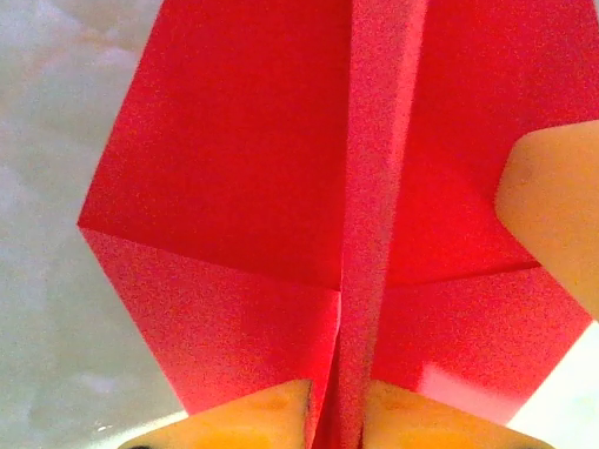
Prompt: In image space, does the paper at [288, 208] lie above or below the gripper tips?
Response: Above.

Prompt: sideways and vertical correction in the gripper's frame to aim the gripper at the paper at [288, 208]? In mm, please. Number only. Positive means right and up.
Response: [-10, 30]

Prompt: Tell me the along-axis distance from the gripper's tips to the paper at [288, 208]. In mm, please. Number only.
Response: 15

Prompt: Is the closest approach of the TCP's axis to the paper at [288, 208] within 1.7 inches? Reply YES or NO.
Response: YES.

